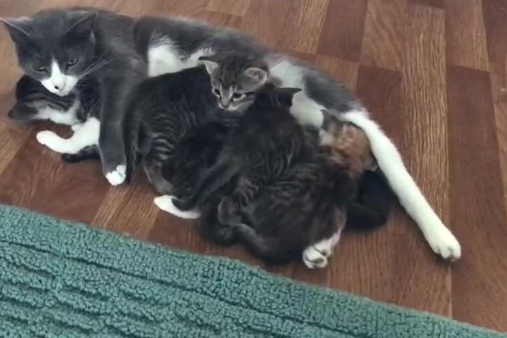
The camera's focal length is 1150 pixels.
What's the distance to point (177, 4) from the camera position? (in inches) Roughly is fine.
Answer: 49 inches
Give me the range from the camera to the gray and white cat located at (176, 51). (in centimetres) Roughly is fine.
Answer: 104 centimetres
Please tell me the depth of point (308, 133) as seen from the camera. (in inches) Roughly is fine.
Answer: 37 inches
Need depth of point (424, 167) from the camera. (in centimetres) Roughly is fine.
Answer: 100 centimetres
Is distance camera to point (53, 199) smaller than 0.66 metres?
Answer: No
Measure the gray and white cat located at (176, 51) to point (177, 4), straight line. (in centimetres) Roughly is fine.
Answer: 21 centimetres
